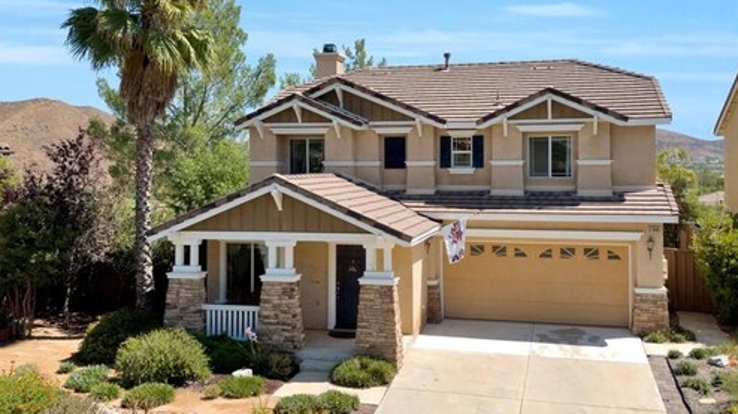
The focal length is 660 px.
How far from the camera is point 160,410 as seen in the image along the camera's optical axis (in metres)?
12.0

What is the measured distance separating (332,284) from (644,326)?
8.08 metres

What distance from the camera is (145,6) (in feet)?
55.5

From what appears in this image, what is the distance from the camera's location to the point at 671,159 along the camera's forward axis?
47399 mm

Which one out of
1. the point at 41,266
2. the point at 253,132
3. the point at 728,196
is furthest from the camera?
the point at 728,196

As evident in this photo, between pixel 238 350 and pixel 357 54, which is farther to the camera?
pixel 357 54

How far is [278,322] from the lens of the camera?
49.6 ft

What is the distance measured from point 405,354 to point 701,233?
972 centimetres

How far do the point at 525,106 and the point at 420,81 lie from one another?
16.8ft

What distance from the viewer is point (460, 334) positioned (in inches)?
678

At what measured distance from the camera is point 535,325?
18.1 m

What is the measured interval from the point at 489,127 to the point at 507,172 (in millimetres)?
1419

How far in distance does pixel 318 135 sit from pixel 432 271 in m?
5.48

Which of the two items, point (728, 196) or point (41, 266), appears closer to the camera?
point (41, 266)

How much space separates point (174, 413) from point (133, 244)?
8.83 meters

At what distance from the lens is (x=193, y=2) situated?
17.5m

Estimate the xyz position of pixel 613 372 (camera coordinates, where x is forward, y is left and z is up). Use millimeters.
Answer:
(13997, -5212, -3537)

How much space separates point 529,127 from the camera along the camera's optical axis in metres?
18.7

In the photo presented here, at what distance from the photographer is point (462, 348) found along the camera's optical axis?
15.9m

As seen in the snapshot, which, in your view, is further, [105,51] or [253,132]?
[253,132]

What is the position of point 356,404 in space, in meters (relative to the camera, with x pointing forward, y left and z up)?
(12.16, 0.23, -3.60)

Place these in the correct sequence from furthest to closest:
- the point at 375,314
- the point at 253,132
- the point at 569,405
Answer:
the point at 253,132, the point at 375,314, the point at 569,405

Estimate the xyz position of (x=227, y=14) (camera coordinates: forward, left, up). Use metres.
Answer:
(28.41, 5.96, 8.17)
